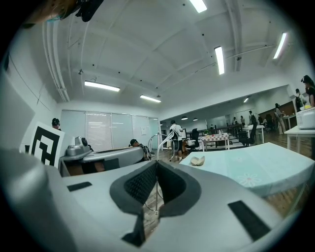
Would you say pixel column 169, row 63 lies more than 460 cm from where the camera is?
No.
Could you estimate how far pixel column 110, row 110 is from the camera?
~304.3 cm.
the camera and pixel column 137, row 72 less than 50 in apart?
No.
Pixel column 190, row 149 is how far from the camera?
~326.0 cm.
